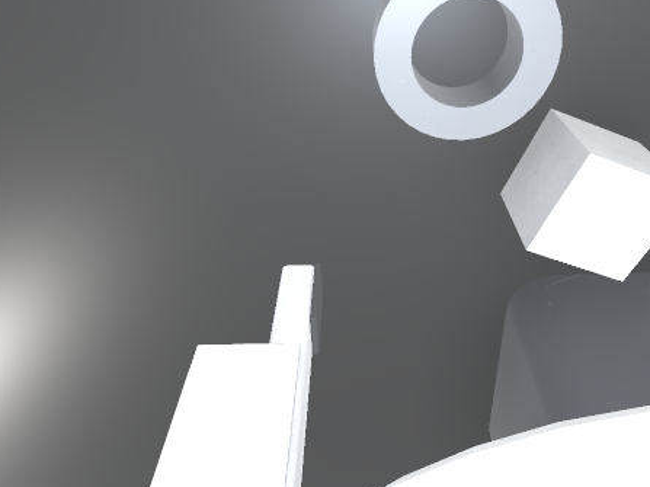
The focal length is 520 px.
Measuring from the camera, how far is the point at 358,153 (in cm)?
18.2

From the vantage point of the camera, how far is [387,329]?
0.231 metres

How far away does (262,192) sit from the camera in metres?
0.194

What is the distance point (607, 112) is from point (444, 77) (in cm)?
5.8

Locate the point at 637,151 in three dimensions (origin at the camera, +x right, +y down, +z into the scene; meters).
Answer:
(0.102, -0.030, 0.159)

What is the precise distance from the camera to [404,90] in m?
0.148

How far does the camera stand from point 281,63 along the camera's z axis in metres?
0.165

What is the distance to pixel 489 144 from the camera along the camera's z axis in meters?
0.177

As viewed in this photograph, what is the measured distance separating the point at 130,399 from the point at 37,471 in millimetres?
89

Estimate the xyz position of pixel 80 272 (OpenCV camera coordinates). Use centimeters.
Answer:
(-10.0, 1.1, 22.2)

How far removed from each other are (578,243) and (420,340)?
0.096 meters

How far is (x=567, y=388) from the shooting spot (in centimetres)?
16.8

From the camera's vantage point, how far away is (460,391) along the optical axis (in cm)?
25.2
